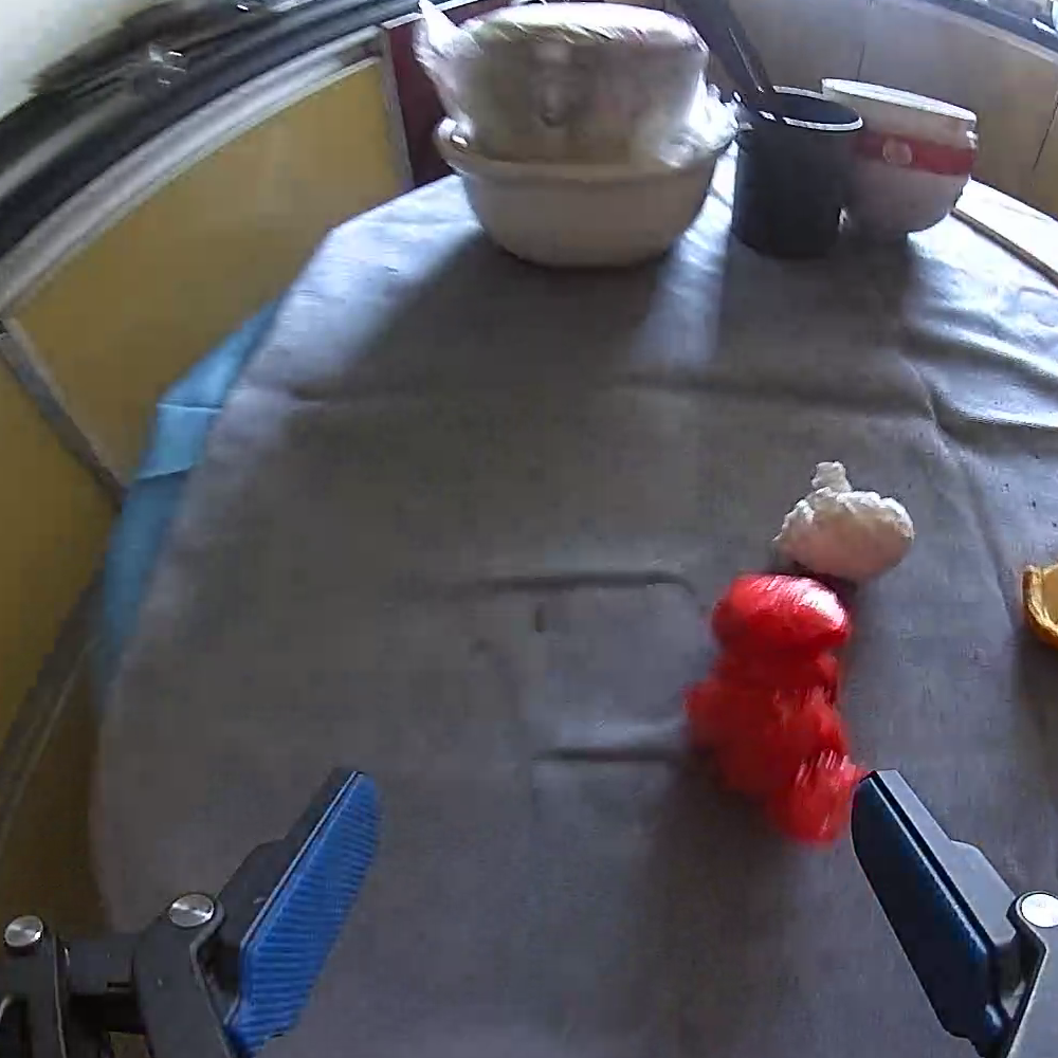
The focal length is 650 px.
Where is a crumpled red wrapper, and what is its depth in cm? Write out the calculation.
Pixel: (778, 700)
Opposite edges: (759, 574), (783, 834)
Size in the image = √((783 - 759)² + (834 - 574)²) = 261 px
Real size ≈ 8.3 cm
Depth = focal length × real size / size in the image = 650 × 8.3 / 261 = 20.7 cm
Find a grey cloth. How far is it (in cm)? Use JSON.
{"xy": [508, 383], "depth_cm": 31.1}
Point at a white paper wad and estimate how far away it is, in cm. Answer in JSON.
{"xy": [846, 526], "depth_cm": 23.1}
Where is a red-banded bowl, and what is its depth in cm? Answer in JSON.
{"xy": [905, 156], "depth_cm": 31.8}
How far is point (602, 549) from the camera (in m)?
0.26
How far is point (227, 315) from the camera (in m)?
0.41
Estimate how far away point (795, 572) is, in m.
0.26
